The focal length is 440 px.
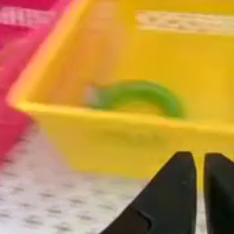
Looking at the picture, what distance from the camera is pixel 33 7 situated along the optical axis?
1.044 ft

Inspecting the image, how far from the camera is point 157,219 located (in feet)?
0.234

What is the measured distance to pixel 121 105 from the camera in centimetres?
25.7

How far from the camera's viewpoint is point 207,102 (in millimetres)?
264

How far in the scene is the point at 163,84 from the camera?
27.9 cm

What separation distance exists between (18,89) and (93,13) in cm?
8.0

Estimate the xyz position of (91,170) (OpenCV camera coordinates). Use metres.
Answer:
(-0.012, 0.028, 0.233)

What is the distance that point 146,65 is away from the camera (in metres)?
0.294

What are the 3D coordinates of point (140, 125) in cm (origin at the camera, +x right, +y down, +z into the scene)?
(1.0, 0.3, 18.2)

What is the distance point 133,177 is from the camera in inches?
8.99

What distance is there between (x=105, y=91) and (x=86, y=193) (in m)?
0.061

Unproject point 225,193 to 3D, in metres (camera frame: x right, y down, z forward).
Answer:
(0.020, 0.014, 0.081)

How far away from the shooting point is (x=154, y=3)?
0.977 ft

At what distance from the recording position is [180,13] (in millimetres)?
296

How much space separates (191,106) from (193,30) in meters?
0.064
